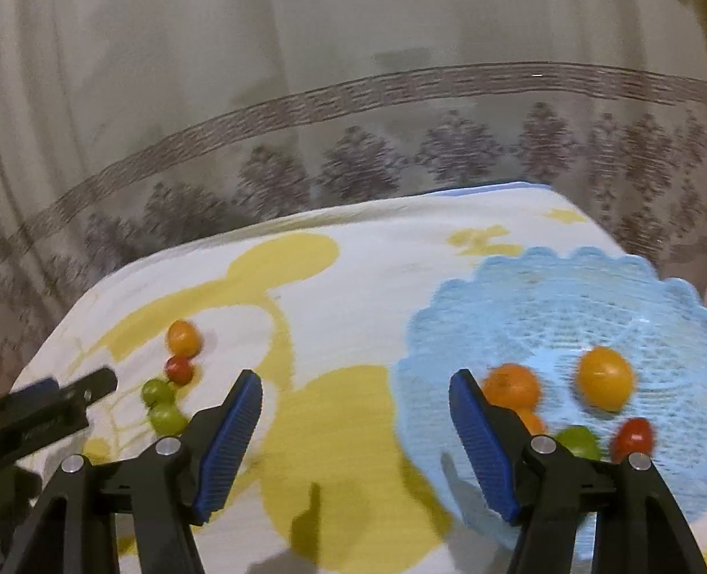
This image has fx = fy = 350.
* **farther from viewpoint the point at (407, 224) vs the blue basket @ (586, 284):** the point at (407, 224)
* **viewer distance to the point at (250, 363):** 29.6 cm
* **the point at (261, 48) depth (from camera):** 41.2 cm
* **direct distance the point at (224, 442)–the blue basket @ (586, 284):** 25.5 cm
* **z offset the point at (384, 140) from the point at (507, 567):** 38.3 cm
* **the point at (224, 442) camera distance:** 8.2 cm
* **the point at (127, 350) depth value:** 34.0 cm
